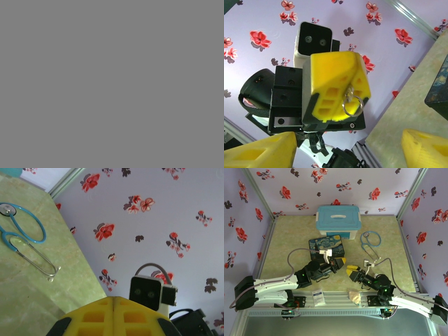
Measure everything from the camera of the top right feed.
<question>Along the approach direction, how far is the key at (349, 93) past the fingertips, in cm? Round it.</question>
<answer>3 cm</answer>
